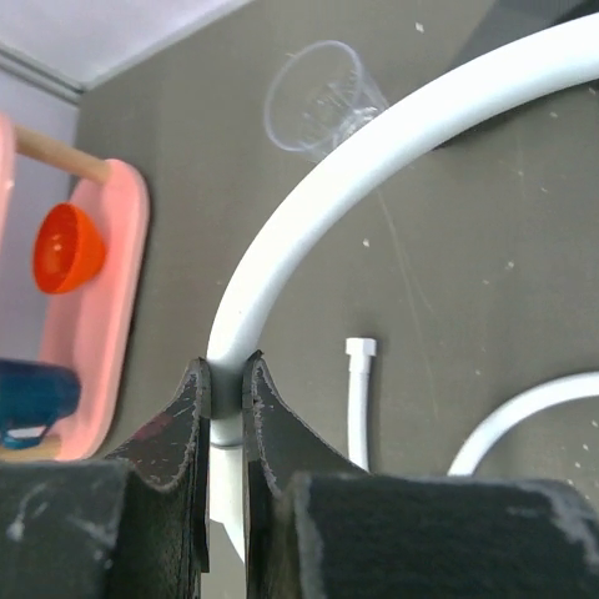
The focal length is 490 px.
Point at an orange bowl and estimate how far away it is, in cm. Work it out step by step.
Position in the image: (68, 246)
Edge pixels: (69, 204), (69, 291)
Apparent size = 291 - 204 = 87 px
Real size: about 10.5 cm
Depth = focal length * real size / apparent size = 490 * 10.5 / 87 = 59.1 cm
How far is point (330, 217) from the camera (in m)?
0.122
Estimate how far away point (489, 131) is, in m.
0.359
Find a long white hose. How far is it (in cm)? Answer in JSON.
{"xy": [582, 50], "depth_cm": 9.8}
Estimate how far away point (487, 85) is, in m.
0.103
